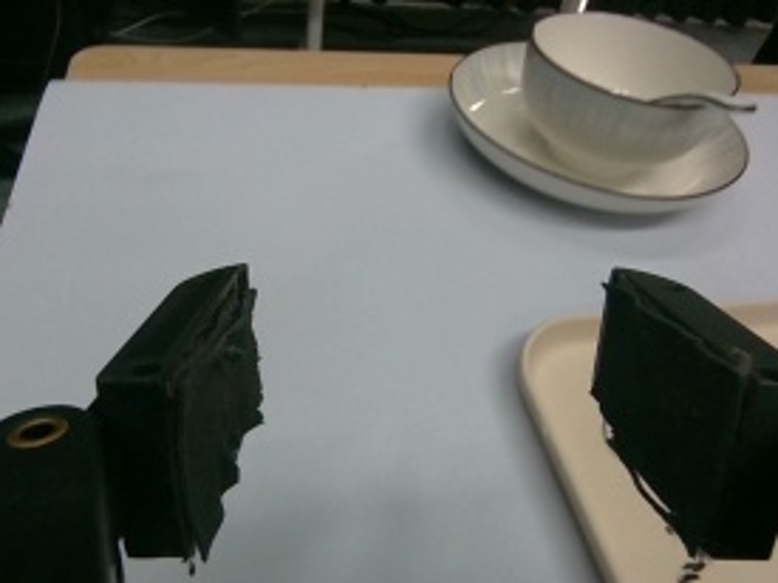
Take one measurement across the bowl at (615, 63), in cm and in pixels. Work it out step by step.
Actual span ≈ 11.2 cm
Edges: (524, 90), (736, 90)
Span in the image = 736 − 524 = 212 px
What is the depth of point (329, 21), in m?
2.057
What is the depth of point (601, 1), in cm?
227.5
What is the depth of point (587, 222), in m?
0.342
